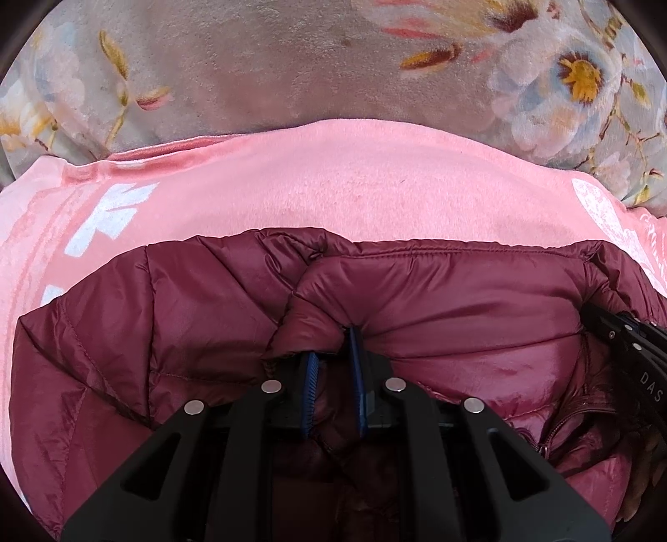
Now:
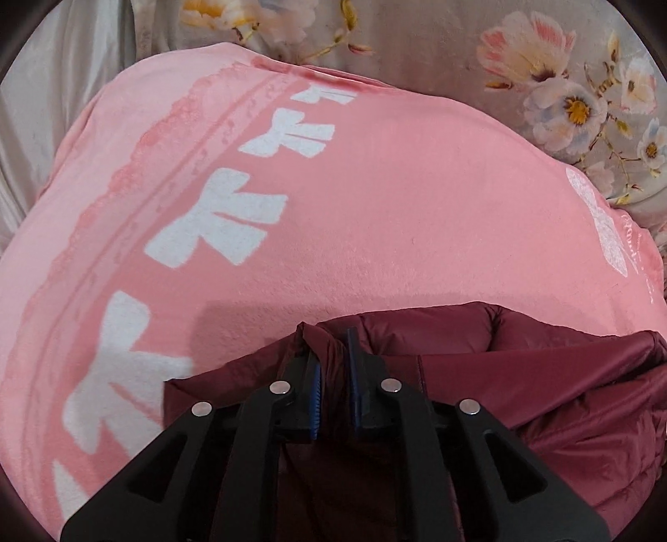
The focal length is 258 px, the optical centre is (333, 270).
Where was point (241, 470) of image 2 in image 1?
on the gripper
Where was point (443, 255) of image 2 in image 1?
out of view
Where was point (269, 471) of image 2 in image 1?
on the gripper
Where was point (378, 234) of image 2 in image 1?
out of view
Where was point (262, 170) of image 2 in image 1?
out of view
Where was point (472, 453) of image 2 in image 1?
on the gripper
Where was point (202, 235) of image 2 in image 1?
out of view
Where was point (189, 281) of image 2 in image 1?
out of view
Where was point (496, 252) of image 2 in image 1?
out of view
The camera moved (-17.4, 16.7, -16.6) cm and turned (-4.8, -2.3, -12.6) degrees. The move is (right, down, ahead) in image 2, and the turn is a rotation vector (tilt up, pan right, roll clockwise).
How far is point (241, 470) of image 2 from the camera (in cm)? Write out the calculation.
Same point in image 1: it moves with the camera, so can't triangulate
Estimated depth ≈ 4.2 cm
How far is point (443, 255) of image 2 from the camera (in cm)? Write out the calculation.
Same point in image 1: out of view, so can't triangulate
Estimated depth ≈ 19.9 cm
